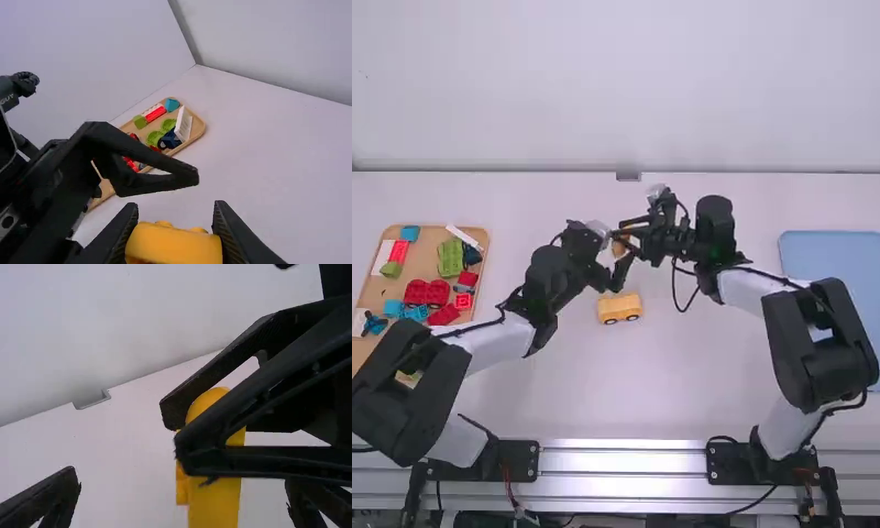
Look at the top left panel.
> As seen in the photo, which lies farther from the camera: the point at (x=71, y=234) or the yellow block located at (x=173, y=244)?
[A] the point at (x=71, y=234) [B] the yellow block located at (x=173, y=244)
[A] the point at (x=71, y=234)
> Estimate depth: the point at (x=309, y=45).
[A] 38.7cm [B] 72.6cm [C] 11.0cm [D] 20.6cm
[A] 38.7cm
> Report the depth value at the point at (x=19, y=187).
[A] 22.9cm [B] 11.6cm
[B] 11.6cm
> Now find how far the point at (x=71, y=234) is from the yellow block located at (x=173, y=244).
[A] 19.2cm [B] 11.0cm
[B] 11.0cm
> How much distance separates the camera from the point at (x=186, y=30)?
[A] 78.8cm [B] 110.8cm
[A] 78.8cm
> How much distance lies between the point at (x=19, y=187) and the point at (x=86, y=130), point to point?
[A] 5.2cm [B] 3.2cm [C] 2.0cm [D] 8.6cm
[A] 5.2cm
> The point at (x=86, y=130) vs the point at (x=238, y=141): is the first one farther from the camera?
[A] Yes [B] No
[B] No
